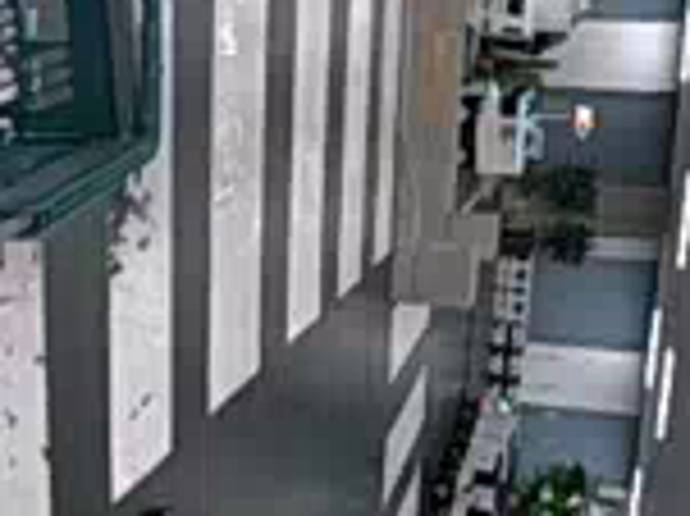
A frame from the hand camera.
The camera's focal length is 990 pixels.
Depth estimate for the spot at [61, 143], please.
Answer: Around 0.472 meters.
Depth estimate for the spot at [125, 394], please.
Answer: Around 2.627 meters.
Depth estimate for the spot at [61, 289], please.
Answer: Around 2.258 meters.
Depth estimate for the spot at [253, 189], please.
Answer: Around 3.573 meters.
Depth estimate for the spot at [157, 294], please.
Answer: Around 2.785 meters.
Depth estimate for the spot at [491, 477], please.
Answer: Around 10.604 meters.
